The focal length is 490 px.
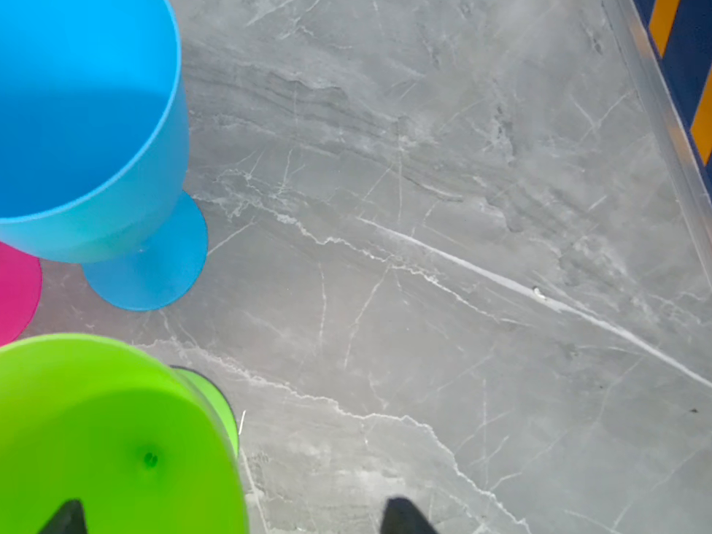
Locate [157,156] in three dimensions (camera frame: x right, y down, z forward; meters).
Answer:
(-0.052, -0.027, 0.120)

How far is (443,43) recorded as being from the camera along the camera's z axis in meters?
0.34

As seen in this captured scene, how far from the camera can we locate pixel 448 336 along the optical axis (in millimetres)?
297

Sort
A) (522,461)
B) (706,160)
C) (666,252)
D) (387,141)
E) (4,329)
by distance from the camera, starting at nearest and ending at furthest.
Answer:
(4,329) < (522,461) < (387,141) < (666,252) < (706,160)

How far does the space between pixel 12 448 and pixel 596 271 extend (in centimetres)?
31.0

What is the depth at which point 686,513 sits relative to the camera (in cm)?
30.7

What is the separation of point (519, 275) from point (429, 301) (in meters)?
0.06

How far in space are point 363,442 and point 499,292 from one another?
11.2 centimetres

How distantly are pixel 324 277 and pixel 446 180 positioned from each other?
0.312 ft

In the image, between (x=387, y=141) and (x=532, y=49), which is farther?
(x=532, y=49)

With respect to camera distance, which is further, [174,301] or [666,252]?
[666,252]

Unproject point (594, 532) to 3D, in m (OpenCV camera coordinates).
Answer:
(0.116, 0.126, 0.294)

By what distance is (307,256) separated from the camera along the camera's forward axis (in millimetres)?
287

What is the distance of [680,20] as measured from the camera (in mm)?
412

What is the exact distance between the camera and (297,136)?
30.1 centimetres

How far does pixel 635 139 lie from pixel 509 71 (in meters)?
0.08

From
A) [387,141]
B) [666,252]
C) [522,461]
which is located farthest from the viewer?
[666,252]

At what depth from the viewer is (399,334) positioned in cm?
29.1

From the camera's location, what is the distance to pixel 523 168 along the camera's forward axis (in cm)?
33.0

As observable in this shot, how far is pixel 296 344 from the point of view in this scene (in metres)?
0.28

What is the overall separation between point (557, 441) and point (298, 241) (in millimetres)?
170

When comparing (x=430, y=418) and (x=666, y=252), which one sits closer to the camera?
(x=430, y=418)

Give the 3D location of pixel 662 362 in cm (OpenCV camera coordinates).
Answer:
(16.2, 4.8, 32.3)
